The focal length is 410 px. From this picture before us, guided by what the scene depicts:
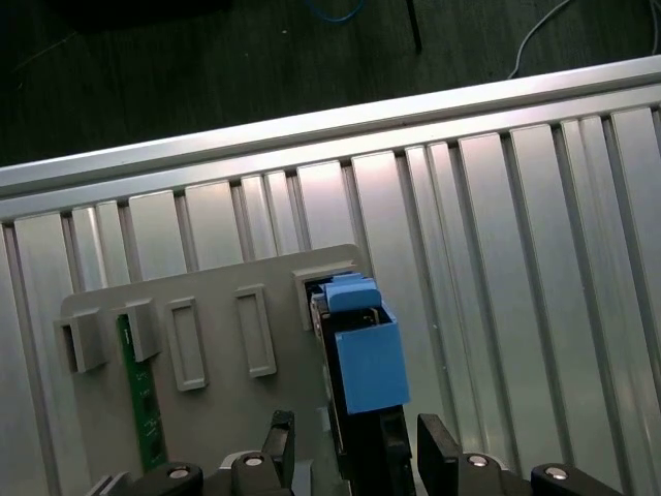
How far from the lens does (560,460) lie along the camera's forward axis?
294 mm

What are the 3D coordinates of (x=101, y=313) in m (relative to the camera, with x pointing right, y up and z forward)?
(-0.153, -0.040, 0.271)

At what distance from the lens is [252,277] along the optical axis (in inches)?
10.93

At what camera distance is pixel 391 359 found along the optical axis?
13.0 cm

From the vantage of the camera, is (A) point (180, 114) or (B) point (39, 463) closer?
(B) point (39, 463)

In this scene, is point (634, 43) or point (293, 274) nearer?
point (293, 274)

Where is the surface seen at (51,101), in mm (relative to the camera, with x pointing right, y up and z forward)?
(-774, 418, 1116)

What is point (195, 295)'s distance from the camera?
27.4cm

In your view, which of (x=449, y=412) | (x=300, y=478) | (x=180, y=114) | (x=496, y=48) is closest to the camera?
(x=300, y=478)

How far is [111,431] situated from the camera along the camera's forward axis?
0.887 feet

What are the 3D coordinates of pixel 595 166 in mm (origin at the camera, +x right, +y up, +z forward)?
(197, 64, 301)

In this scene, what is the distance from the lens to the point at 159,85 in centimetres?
113.2

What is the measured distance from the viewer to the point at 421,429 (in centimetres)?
13.5

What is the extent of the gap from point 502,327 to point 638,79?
0.699 feet

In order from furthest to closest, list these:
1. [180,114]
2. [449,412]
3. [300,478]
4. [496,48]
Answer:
[496,48]
[180,114]
[449,412]
[300,478]

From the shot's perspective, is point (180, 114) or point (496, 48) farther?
point (496, 48)

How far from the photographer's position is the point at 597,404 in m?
0.30

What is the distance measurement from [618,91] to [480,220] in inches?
5.70

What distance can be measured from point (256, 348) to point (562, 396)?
22.3 cm

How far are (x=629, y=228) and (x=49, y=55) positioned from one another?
140.3 centimetres

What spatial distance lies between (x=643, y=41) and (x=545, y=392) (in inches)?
57.00

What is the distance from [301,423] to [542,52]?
53.59 inches

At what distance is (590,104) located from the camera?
300 mm
